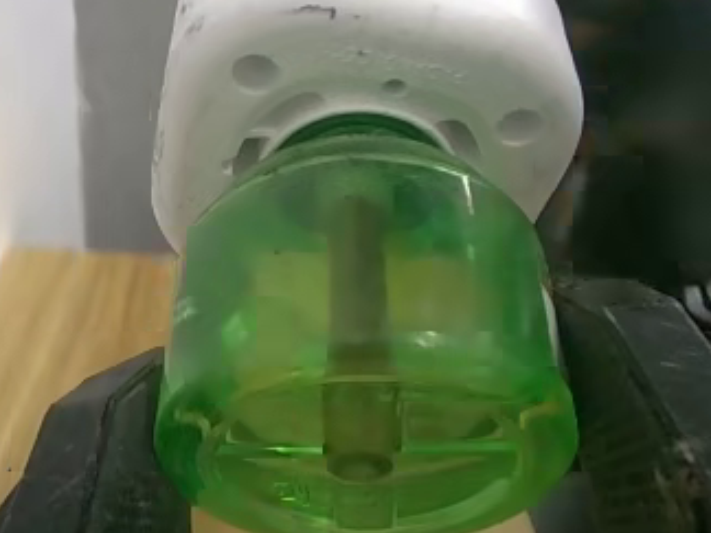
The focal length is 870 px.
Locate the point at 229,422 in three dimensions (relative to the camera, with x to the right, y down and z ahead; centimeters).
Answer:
(-1.2, 1.5, 8.1)

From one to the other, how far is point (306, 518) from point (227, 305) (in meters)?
0.03

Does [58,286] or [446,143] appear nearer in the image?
[446,143]

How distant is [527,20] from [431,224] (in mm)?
31

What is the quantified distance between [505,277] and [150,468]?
0.04 metres

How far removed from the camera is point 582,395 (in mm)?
90

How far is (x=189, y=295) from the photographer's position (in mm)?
88

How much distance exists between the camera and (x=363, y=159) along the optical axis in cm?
9.1

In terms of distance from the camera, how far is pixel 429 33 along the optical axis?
98 mm

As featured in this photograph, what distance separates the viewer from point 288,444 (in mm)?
84

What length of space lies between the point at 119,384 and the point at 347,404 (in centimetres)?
2.6

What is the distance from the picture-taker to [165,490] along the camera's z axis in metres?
0.09

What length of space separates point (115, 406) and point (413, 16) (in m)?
0.05

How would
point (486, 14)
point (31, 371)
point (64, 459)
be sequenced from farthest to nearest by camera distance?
point (31, 371) → point (486, 14) → point (64, 459)

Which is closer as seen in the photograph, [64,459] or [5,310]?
[64,459]

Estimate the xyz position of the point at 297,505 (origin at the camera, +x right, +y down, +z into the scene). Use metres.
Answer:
(-0.006, 0.026, 0.093)

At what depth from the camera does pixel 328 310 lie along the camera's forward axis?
80 mm

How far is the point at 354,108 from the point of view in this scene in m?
0.10

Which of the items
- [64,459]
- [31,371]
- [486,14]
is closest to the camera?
[64,459]

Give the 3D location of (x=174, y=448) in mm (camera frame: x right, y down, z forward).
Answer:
(-18, 18, 83)

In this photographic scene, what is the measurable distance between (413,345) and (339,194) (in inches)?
0.74

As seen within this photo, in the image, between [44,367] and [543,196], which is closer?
[543,196]

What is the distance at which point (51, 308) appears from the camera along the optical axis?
51.9cm
